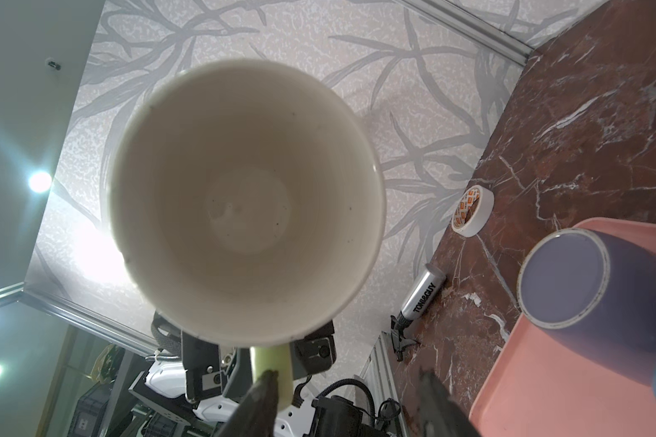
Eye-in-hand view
**Question:** Are the fingertips left or right of the purple upturned mug at <570, 281> from this viewpoint?
**Answer:** Left.

**Question:** Relative to the handle at <271, 362>, tell me if the purple upturned mug at <570, 281> is right or left in the image.
**Answer:** Right.

**Question:** does moving the handle at <271, 362> to the purple upturned mug at <570, 281> mean bringing it closer to the camera or farther from the camera?
**Answer:** Farther.

